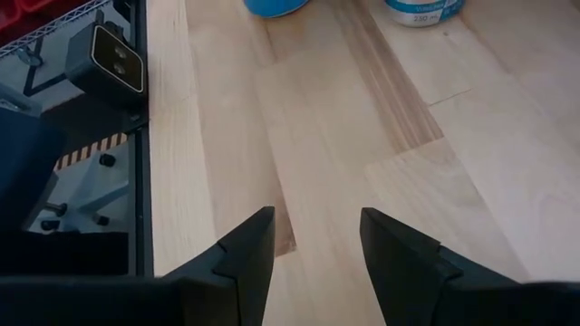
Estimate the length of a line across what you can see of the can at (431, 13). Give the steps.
Physical span ≈ 4.0 cm
Opposite edges: (391, 13), (457, 13)
Apparent span = 457 − 391 = 66 px
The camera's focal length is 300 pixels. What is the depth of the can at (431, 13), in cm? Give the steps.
Depth = focal length × physical span / apparent span = 300 × 4.0 / 66 = 18.2 cm
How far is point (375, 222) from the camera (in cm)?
9.0
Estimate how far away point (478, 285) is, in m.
0.053
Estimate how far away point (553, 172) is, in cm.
13.3
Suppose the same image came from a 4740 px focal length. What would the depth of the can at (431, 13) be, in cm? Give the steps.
Depth = focal length × physical span / apparent span = 4740 × 4.0 / 66 = 287.3 cm
